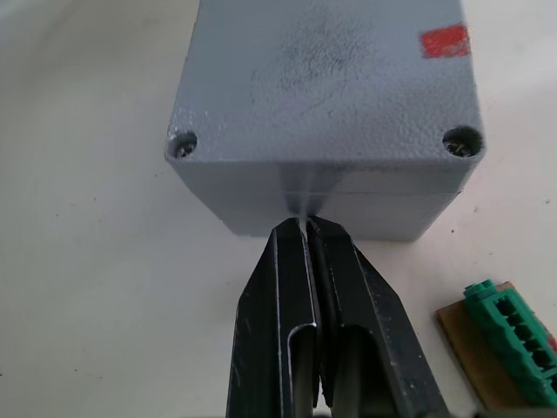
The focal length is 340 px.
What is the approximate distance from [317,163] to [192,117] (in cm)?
3.5

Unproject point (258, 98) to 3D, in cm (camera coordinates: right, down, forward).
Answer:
(-0.5, -2.7, 8.6)

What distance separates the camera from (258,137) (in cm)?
8.1

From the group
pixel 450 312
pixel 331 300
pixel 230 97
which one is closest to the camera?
pixel 331 300

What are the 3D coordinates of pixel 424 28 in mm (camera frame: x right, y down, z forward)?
(37, -45, 85)

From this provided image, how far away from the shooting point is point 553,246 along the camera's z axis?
0.415 ft

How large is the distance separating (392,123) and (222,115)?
4.1cm

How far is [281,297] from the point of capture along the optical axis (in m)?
0.063

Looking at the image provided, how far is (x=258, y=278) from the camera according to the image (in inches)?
2.74

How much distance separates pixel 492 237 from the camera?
132 millimetres

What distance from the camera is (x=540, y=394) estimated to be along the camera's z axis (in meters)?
0.100

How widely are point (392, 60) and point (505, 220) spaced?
9.0cm

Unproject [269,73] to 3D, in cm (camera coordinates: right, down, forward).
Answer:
(-0.2, -3.5, 8.9)

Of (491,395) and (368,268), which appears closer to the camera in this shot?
(368,268)

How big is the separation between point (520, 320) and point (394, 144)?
8.1 centimetres

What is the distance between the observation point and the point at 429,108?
7.5cm

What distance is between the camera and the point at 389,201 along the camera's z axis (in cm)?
9.2

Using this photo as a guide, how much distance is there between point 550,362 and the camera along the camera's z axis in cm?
10.1

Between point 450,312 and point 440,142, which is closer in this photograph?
point 440,142

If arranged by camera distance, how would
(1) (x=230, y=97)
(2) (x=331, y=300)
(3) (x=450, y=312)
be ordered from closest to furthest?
(2) (x=331, y=300) → (1) (x=230, y=97) → (3) (x=450, y=312)

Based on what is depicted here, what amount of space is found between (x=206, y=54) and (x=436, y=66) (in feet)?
0.200

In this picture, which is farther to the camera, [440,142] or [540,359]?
[540,359]

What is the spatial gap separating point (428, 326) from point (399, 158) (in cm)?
8.2
